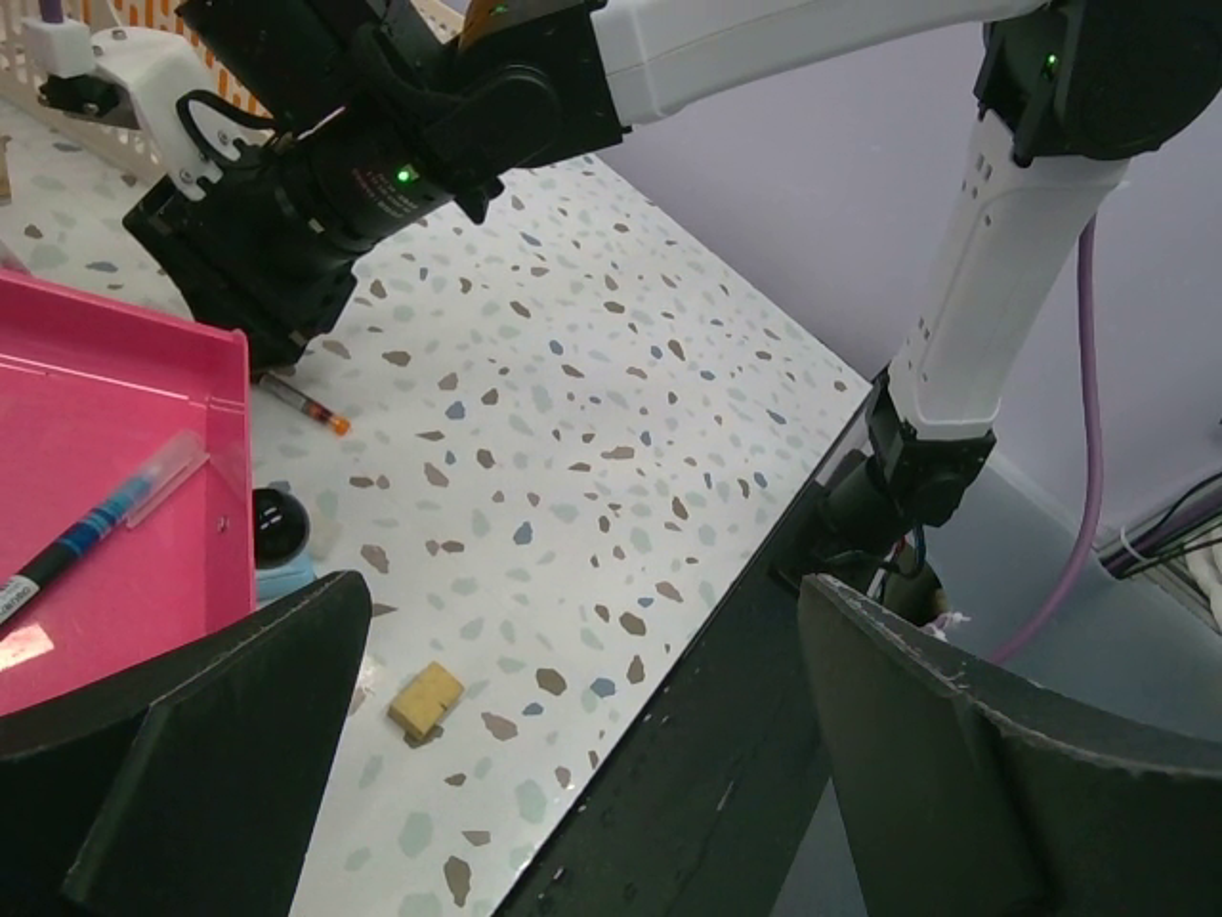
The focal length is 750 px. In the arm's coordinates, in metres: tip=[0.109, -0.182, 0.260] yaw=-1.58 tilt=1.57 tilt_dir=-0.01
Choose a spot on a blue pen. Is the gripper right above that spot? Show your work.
Blue pen: pixel (180, 457)
Going straight down, the gripper lands at: (360, 877)
Offset right in the image ≈ -0.112 m
Offset up in the image ≈ 0.111 m
Image right, in the arm's axes = (cos(yaw), sin(yaw)) = (cos(-1.58), sin(-1.58)) = (-0.009, -1.000)
Image up, in the arm's axes = (-sin(yaw), cos(yaw)) = (1.000, -0.009)
Move = offset right × image right + offset up × image up = -0.112 × (-0.009, -1.000) + 0.111 × (1.000, -0.009) = (0.112, 0.111) m
New position = tip + move = (0.109, -0.182) + (0.112, 0.111) = (0.221, -0.071) m
Length of the move = √(0.112² + 0.111²) = 0.158 m
Lined up (within 0.02 m)? 0.158 ≥ 0.02, so no
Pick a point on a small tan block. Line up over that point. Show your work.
Small tan block: pixel (434, 688)
Going straight down, the gripper lands at: (360, 877)
Offset right in the image ≈ 0.016 m
Offset up in the image ≈ 0.085 m
Image right, in the arm's axes = (cos(yaw), sin(yaw)) = (cos(-1.58), sin(-1.58)) = (-0.009, -1.000)
Image up, in the arm's axes = (-sin(yaw), cos(yaw)) = (1.000, -0.009)
Move = offset right × image right + offset up × image up = 0.016 × (-0.009, -1.000) + 0.085 × (1.000, -0.009) = (0.085, -0.017) m
New position = tip + move = (0.109, -0.182) + (0.085, -0.017) = (0.194, -0.199) m
Length of the move = √(0.085² + (-0.017)²) = 0.087 m
Already lined up (within 0.02 m)? 0.087 ≥ 0.02, so no
